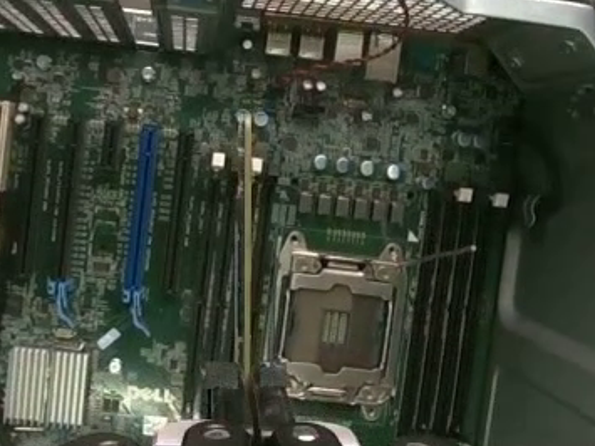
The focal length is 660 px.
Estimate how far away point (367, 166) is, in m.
0.36
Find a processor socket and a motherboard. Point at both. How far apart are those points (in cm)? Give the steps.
Processor socket: at (341, 304), depth ≈ 37.2 cm
Motherboard: at (134, 198), depth ≈ 36.6 cm
Gap in the image plane ≈ 13.0 cm
Depth gap = 37.2 − 36.6 = 0.6 cm
Distance = √(gap in the image plane² + depth gap²) = √(13.0² + 0.6²) = 13.0 cm
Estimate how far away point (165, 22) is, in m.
0.29
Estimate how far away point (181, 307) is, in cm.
37.3
